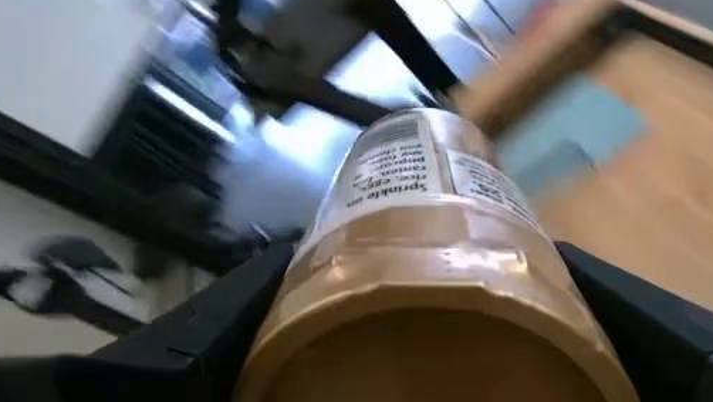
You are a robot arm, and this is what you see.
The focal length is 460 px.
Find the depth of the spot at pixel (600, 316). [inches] 3.1 inches
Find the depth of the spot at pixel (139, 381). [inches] 1.9 inches
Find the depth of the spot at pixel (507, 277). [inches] 2.6 inches
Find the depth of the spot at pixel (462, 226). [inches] 3.0 inches
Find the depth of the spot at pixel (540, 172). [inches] 27.0 inches
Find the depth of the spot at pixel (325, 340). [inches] 2.8 inches
